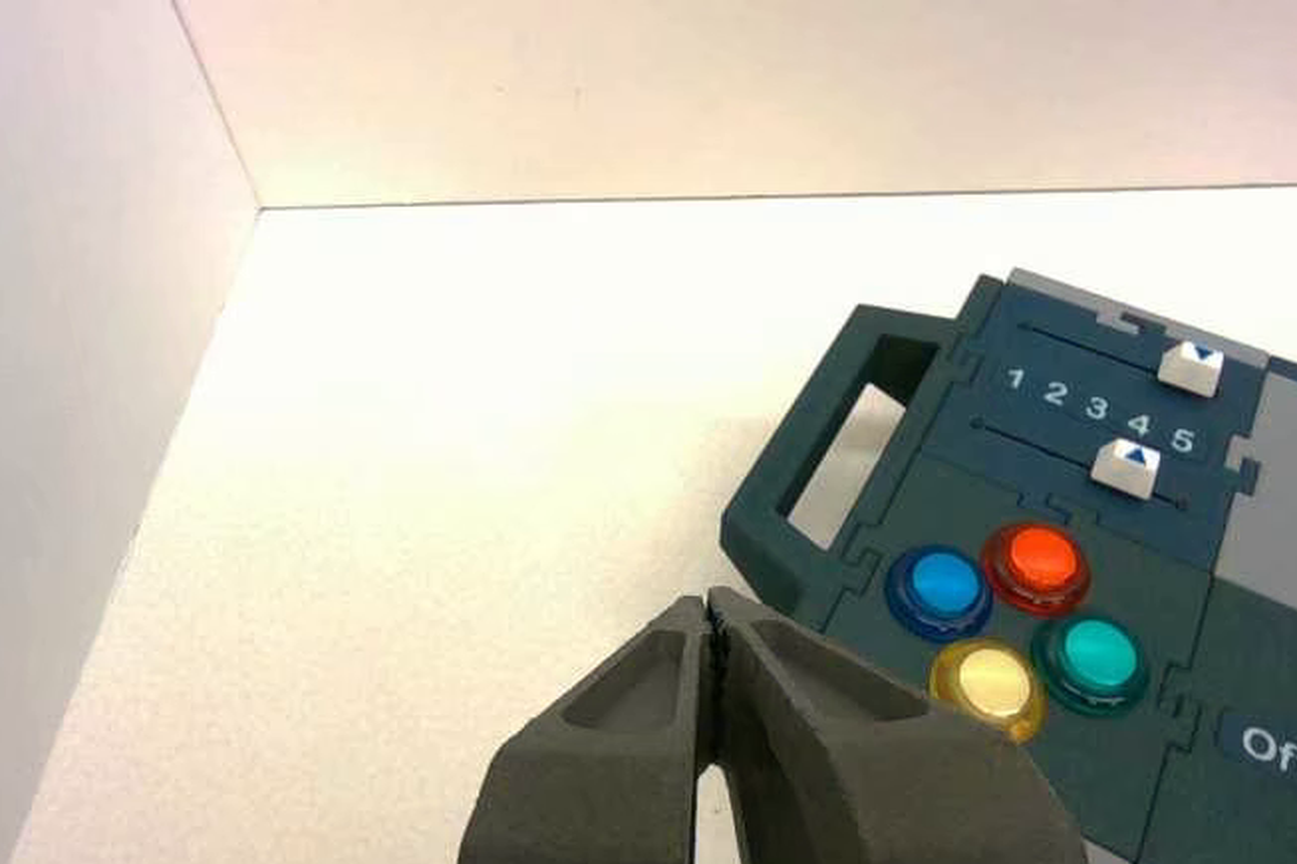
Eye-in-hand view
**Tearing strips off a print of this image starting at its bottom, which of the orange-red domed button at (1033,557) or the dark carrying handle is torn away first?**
The orange-red domed button.

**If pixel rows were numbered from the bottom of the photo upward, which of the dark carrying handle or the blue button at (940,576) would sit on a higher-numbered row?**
The dark carrying handle.

